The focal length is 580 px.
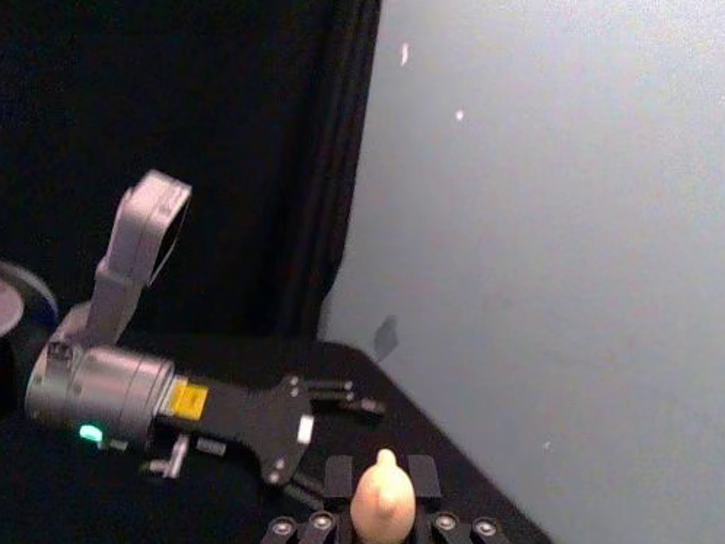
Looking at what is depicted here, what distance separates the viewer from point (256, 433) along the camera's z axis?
353 mm

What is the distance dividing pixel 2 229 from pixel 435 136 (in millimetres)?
644

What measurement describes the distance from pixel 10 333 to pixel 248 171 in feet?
2.17

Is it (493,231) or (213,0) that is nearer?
(493,231)

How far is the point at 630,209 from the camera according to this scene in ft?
1.62

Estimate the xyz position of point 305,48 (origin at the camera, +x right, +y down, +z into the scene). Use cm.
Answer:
(-9.2, -36.0, 93.5)

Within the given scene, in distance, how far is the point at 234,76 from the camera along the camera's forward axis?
0.90m

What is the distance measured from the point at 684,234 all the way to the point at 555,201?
14.4 cm

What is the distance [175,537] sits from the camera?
427 millimetres

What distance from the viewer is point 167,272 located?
94.8 cm

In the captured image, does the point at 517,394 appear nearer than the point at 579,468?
No

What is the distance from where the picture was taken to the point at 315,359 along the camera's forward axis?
0.83 metres

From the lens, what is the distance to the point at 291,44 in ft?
3.03

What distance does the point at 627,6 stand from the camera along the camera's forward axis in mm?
515

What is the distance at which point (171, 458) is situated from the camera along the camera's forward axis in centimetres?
33.3

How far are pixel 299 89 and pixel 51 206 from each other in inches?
16.76

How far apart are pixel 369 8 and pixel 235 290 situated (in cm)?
51.8

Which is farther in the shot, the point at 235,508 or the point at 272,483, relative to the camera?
the point at 235,508

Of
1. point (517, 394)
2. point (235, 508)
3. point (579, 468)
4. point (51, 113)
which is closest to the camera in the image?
point (235, 508)

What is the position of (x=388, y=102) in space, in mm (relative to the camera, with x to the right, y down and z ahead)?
(40, -261, 898)

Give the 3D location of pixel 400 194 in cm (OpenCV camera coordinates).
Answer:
(5.5, -11.2, 84.2)

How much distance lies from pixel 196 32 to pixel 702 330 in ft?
2.55

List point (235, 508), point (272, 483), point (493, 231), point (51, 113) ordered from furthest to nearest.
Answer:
1. point (51, 113)
2. point (493, 231)
3. point (235, 508)
4. point (272, 483)
